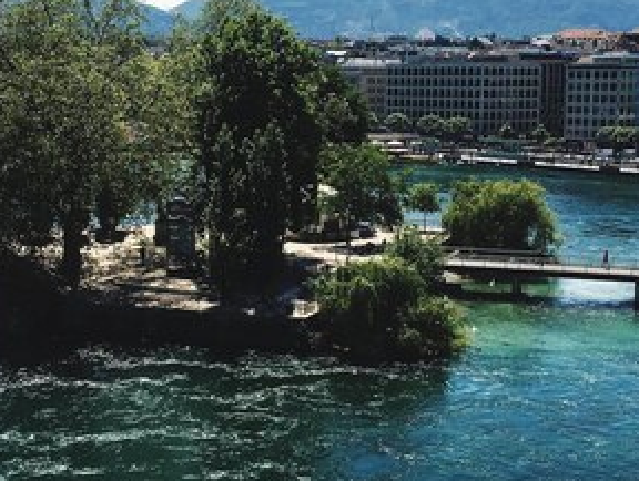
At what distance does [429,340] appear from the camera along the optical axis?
214 feet

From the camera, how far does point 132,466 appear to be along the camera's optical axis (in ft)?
154

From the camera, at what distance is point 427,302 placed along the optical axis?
66519mm

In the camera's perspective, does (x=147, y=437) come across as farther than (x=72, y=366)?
No

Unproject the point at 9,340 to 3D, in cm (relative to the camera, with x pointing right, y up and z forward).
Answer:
(-1726, -557, 6656)

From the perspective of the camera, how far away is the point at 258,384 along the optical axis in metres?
59.1

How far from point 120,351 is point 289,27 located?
2585cm

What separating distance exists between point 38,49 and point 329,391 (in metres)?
30.4

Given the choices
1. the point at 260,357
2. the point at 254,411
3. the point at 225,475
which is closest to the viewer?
the point at 225,475

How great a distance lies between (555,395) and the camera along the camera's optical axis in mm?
58073

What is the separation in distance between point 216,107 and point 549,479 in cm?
3774

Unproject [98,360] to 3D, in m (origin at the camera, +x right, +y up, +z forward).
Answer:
(-11.72, -6.36, 63.33)

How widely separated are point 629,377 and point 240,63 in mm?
30744

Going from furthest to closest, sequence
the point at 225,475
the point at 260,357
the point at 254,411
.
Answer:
the point at 260,357
the point at 254,411
the point at 225,475

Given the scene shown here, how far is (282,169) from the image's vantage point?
235 ft

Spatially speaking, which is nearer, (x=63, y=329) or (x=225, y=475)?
(x=225, y=475)

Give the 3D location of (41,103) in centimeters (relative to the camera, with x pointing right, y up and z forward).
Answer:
(-1579, 779, 6795)

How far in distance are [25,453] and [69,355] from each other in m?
16.4

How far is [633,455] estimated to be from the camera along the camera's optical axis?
49.6m

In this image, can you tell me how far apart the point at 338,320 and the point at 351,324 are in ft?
2.84

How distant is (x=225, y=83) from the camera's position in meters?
75.4

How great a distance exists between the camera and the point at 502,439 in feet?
167
